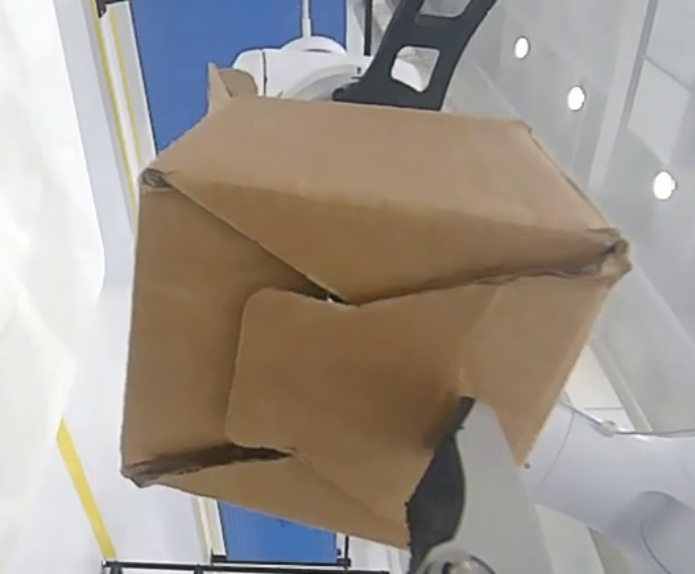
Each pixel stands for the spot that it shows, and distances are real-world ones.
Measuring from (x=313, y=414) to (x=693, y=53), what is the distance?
6.18 m

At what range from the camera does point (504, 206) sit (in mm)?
123

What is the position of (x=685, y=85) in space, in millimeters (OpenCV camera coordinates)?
(2352, -1426, 5656)

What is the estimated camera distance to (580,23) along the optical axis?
6.52 m

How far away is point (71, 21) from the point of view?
2617mm

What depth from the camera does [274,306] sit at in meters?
0.12

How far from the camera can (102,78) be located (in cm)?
287.7

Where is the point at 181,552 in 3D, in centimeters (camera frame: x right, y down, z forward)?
(-94.4, 161.3, 364.7)

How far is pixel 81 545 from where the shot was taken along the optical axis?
2067 mm

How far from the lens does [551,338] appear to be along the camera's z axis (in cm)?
12.4

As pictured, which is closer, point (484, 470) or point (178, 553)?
point (484, 470)

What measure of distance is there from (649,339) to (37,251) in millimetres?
6019

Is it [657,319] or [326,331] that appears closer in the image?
[326,331]

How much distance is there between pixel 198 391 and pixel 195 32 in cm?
305.8

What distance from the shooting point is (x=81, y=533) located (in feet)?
6.82

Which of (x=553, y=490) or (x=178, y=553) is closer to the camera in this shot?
(x=553, y=490)

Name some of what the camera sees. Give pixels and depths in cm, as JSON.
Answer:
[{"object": "carton", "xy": [358, 322], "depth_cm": 12.1}]

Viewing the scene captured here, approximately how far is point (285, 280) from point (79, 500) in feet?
7.64
